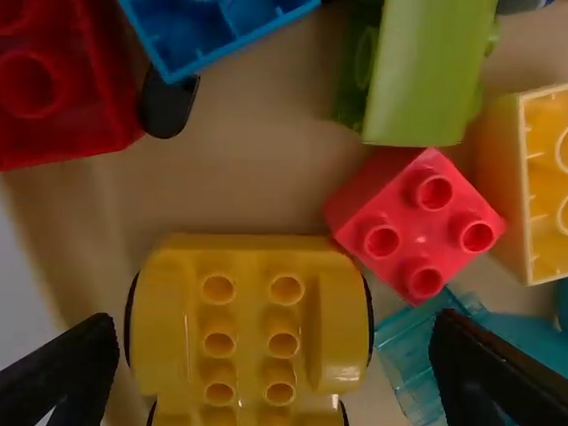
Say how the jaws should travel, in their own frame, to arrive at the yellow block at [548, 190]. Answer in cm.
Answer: right by 7 cm; up by 3 cm; forward by 2 cm
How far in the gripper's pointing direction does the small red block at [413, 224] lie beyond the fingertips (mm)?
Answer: approximately 11 mm
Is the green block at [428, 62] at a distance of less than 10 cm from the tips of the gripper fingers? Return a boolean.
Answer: true
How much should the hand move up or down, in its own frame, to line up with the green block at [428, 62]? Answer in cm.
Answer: up by 6 cm
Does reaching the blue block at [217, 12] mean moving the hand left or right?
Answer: left
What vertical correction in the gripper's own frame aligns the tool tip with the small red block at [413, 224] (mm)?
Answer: up by 24 mm
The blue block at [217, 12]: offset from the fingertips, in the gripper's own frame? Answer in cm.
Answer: left by 1 cm; up by 7 cm; forward by 1 cm
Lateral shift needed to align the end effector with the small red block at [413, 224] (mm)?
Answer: right by 34 mm
